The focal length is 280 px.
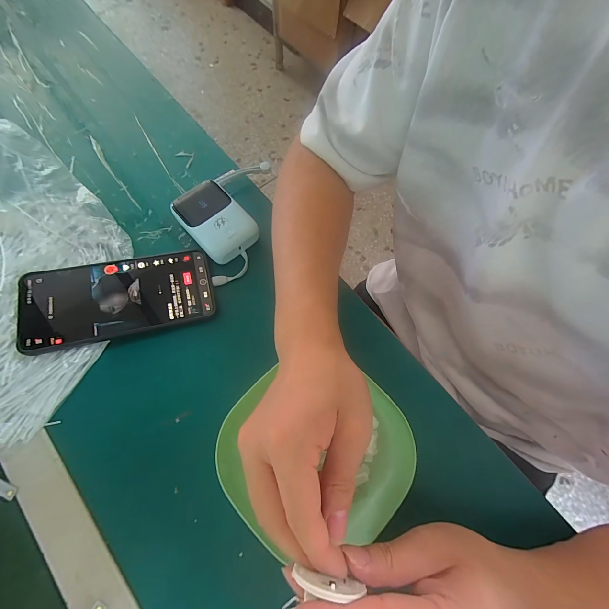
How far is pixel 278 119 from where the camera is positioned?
1382 mm

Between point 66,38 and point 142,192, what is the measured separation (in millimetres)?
319

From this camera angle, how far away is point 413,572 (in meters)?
0.156

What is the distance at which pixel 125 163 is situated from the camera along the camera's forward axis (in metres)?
0.347

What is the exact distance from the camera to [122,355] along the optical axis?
0.275 m

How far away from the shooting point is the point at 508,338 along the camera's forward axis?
0.270 meters

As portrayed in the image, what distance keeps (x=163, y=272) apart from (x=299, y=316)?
0.162 meters

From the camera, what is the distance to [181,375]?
0.903 ft

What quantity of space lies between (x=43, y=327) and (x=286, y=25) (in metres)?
1.431

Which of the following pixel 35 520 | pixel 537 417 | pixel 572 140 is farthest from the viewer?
pixel 537 417

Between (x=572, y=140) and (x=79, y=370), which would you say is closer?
(x=572, y=140)

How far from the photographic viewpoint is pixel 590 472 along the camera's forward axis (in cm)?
32.2

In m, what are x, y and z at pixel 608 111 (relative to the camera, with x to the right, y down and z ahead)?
(0.140, -0.089, 0.131)

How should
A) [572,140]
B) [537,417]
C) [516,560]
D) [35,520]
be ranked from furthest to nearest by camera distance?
[537,417]
[35,520]
[516,560]
[572,140]

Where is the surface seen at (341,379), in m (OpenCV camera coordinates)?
(0.023, 0.047, 0.176)

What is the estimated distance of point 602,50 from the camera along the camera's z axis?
12.0 cm

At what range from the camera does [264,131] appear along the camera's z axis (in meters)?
1.361

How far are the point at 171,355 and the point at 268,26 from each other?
2364 mm

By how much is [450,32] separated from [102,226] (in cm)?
33.4

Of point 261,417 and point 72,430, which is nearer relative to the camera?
point 261,417

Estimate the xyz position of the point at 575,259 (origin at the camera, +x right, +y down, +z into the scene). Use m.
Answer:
(0.168, -0.028, 0.176)

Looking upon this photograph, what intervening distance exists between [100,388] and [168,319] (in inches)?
3.52
